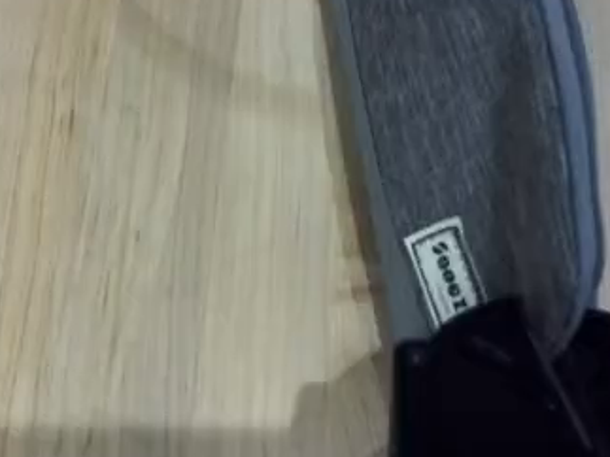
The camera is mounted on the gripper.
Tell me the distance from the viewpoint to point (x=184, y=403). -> 23.5 cm
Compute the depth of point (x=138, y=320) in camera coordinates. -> 24.2 cm
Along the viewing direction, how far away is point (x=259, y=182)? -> 26.5 cm
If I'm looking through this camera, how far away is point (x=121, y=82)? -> 27.1 cm
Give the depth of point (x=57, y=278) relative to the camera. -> 24.3 cm
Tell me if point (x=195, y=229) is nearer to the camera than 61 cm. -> Yes
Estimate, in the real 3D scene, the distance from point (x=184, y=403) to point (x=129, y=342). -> 2.8 cm
